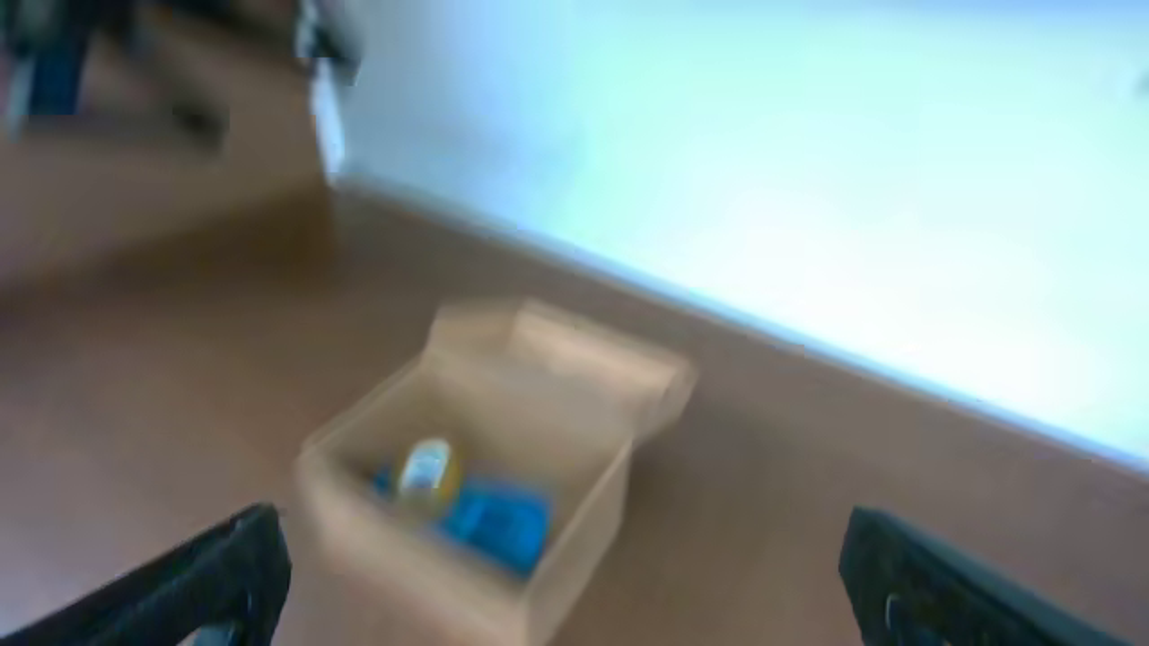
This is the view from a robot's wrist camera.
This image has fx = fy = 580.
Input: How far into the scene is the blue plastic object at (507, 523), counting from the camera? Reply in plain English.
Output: Close to 0.426 m.
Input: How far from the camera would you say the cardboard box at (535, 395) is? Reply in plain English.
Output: 0.446 m or so.
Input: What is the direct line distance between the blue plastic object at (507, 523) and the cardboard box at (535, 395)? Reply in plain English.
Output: I'd say 0.095 m.
